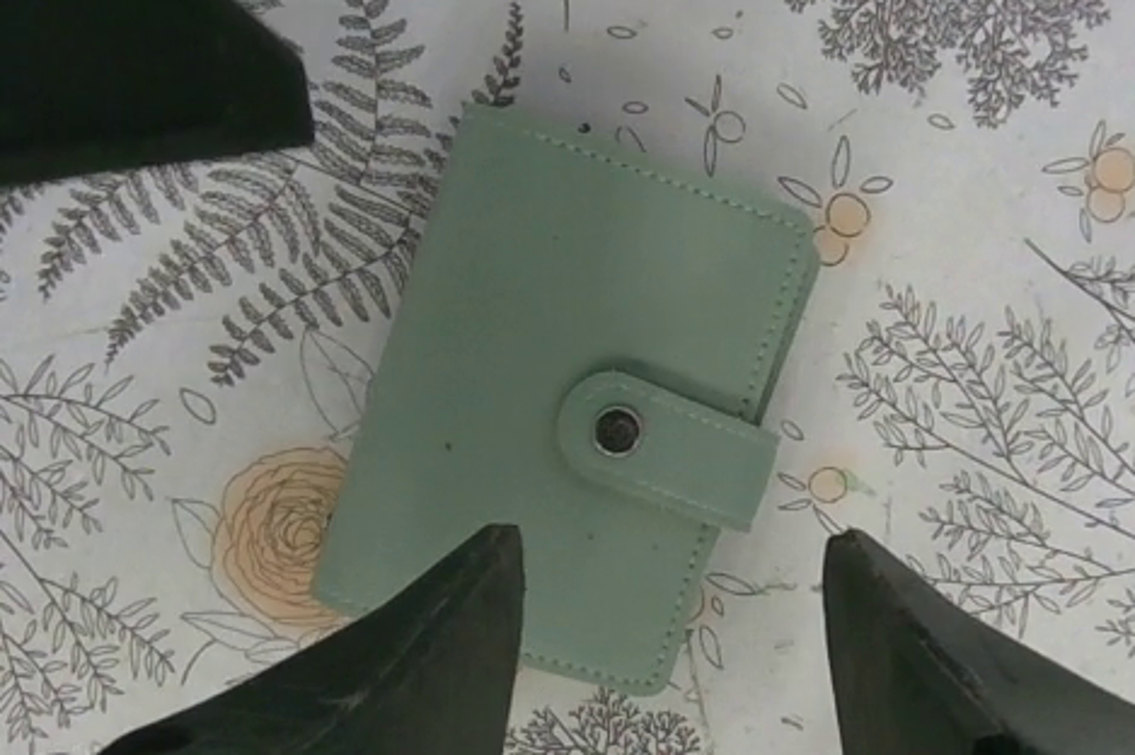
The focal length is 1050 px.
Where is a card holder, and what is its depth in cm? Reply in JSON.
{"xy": [526, 342], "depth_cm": 20.5}
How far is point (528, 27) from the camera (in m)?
0.22
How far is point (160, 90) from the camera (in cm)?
12.8
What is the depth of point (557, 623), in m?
0.21
